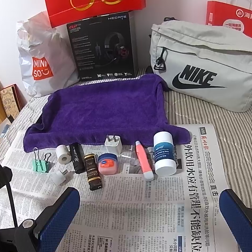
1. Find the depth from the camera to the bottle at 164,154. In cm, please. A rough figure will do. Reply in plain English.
From where the picture was taken, the bottle at 164,154 is about 27 cm away.
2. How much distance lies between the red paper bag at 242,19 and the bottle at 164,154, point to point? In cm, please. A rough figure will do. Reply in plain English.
The real-world distance between the red paper bag at 242,19 and the bottle at 164,154 is approximately 47 cm.
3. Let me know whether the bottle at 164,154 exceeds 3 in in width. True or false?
false
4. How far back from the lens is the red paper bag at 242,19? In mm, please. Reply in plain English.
From where the picture was taken, the red paper bag at 242,19 is about 329 mm away.
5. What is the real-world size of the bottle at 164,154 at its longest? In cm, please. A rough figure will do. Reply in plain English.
The longest measurement of the bottle at 164,154 is around 8 cm.
